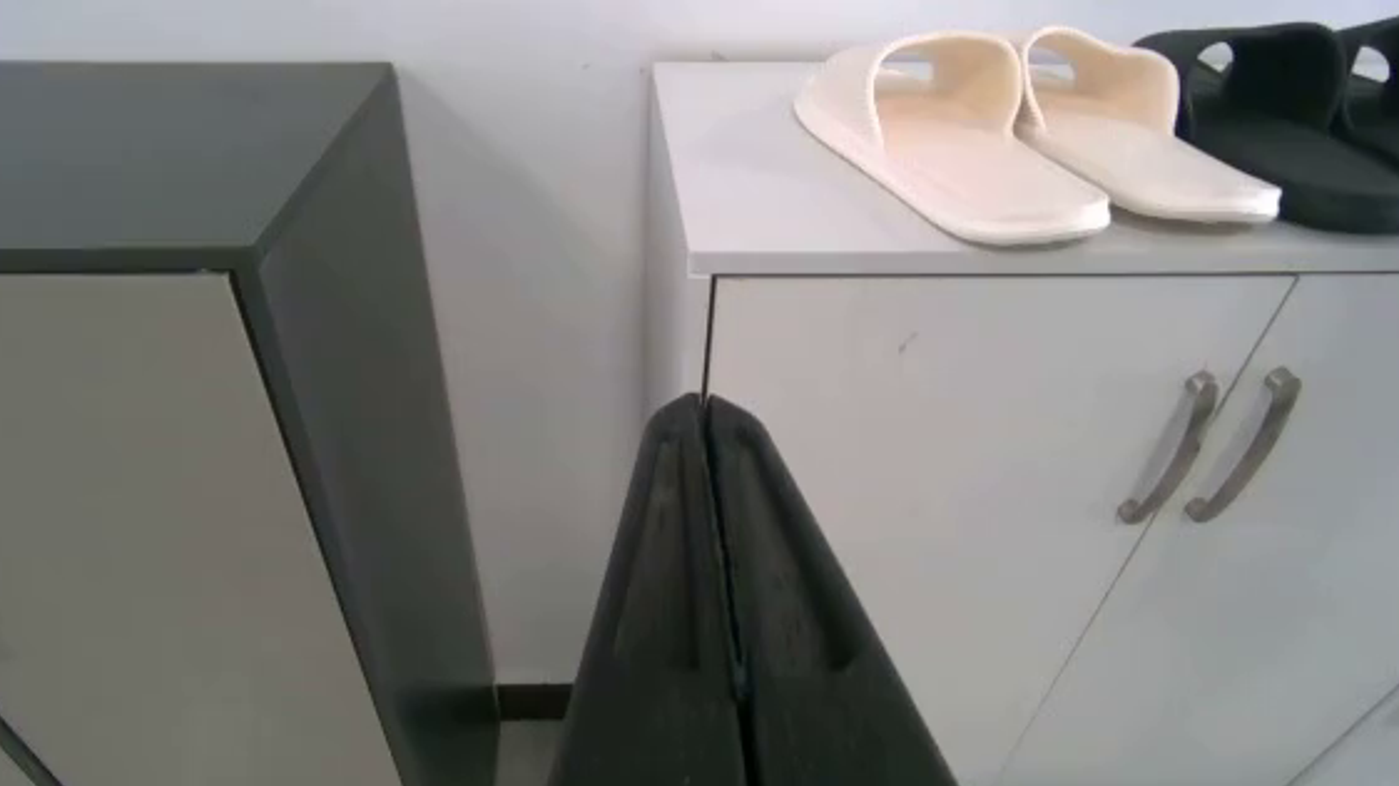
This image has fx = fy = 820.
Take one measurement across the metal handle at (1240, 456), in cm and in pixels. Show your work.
Actual span: about 6.4 cm
Edges: (1202, 520), (1292, 374)
Apparent span = sqrt((1292 - 1202)^2 + (520 - 374)^2) = 172 px
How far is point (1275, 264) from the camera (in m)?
0.25
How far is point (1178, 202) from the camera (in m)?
0.25
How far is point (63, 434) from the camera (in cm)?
25.7
